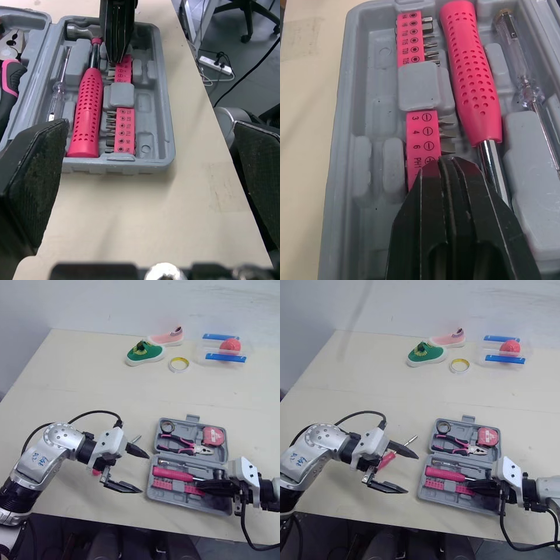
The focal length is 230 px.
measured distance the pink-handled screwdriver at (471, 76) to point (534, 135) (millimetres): 40
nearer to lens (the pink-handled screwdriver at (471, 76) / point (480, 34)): pink-handled screwdriver at (471, 76)
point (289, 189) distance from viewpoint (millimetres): 120
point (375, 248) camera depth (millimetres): 93
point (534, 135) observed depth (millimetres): 96
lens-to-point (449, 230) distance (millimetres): 58
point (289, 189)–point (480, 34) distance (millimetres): 139
